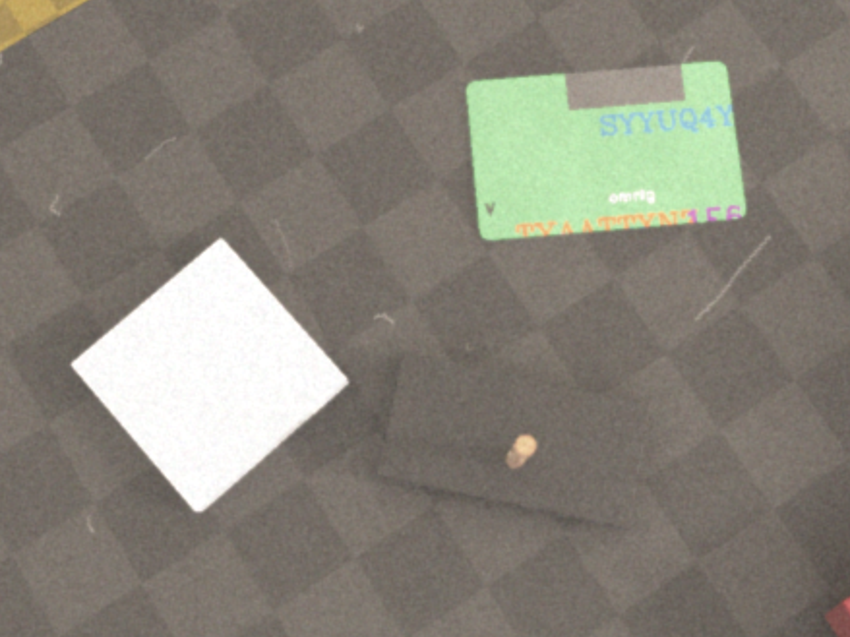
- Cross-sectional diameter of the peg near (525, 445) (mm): 5
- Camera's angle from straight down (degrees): 12
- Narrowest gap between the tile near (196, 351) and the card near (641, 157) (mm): 63
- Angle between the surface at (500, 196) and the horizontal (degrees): 0
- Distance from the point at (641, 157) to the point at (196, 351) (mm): 155
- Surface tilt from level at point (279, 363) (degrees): 0
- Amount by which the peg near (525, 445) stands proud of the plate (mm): 55
